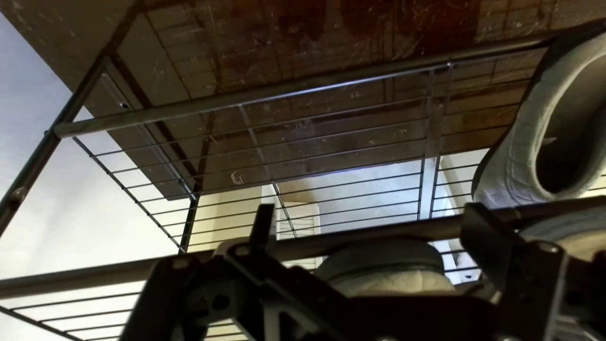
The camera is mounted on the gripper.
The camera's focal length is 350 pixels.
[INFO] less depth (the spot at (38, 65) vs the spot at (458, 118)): the spot at (458, 118)
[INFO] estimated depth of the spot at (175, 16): 43.2 cm
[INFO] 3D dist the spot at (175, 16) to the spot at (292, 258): 36.1 cm
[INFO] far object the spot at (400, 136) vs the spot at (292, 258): the spot at (400, 136)
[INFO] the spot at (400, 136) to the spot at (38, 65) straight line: 73.9 cm
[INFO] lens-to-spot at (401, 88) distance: 53.4 cm
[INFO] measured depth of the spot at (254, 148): 60.7 cm
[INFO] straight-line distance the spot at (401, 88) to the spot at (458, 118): 12.5 cm
